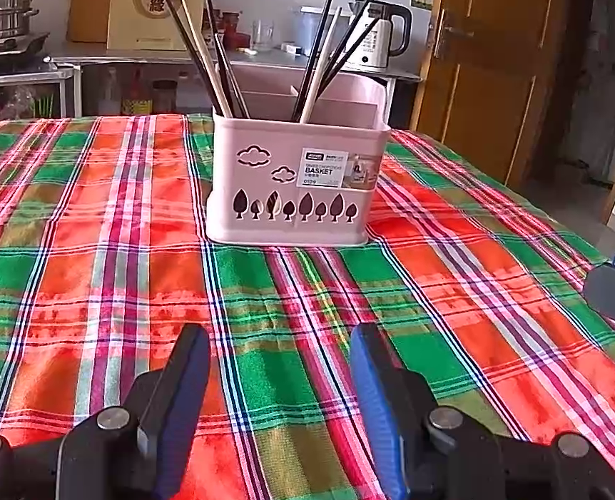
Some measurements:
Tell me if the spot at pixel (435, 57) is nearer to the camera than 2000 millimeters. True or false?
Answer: True
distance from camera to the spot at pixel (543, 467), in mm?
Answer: 69 millimeters
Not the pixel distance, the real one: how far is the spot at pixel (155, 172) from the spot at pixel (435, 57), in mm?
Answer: 1257 millimeters
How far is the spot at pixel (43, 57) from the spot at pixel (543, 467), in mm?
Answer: 1479 millimeters
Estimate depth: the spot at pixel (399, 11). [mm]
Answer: 1258 millimeters
